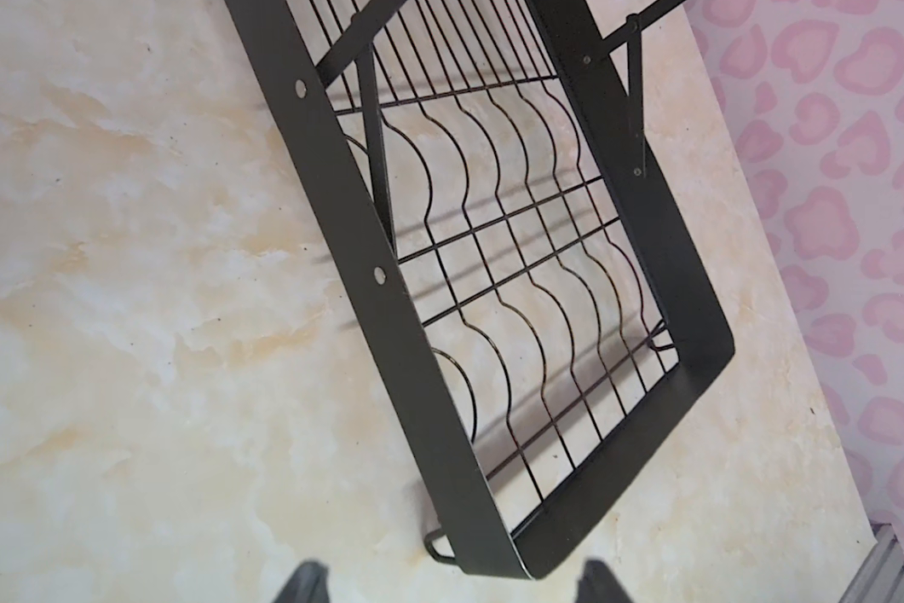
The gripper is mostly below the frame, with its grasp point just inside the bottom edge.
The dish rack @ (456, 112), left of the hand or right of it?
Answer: Right.
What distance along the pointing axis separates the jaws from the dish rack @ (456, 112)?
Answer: About 0.371 m.
